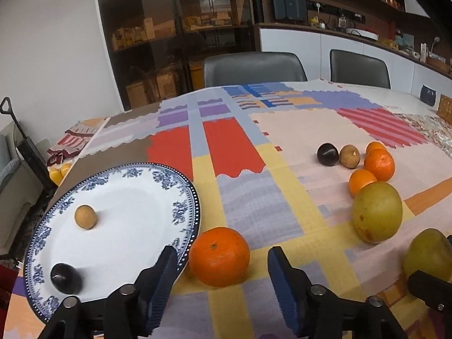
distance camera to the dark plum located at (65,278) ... 123 mm
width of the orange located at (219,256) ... 39 mm
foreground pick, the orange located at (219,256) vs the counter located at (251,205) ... the orange
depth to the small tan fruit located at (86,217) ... 179 mm
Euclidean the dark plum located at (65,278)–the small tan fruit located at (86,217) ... 74 mm
